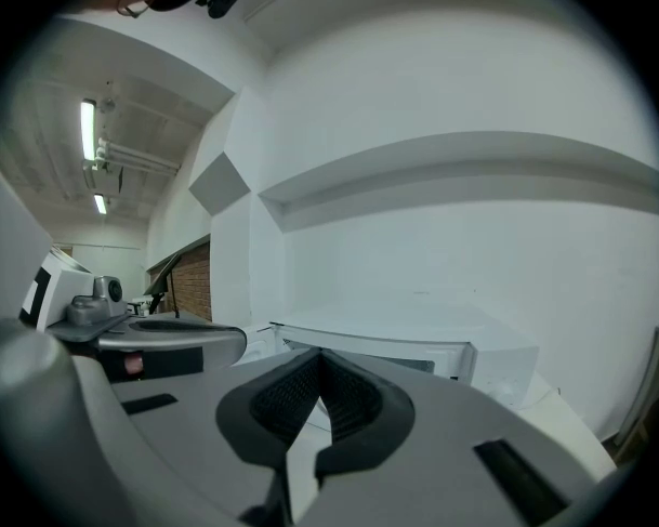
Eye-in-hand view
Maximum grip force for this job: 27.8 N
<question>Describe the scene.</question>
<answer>A wide-angle view shows a white-walled room with a long recessed ledge and a dark, ribbed gripper in the foreground. Grey and white equipment sits on the left, with a patch of brick wall behind it. Lit ceiling fixtures hang at the upper left.</answer>
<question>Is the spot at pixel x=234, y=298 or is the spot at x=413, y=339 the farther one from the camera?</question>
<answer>spot at pixel x=234, y=298</answer>
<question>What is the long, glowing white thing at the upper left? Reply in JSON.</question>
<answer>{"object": "ceiling light"}</answer>
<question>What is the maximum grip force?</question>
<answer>27.8 N</answer>
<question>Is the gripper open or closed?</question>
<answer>Partly open, tips together</answer>
